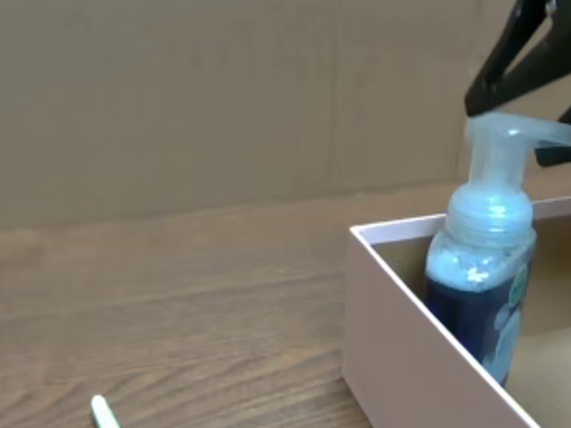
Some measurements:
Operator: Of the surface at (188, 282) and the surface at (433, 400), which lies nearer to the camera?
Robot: the surface at (433, 400)
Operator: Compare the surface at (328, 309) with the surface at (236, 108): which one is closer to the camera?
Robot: the surface at (328, 309)
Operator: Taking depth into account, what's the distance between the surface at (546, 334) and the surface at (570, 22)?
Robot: around 25.7 centimetres
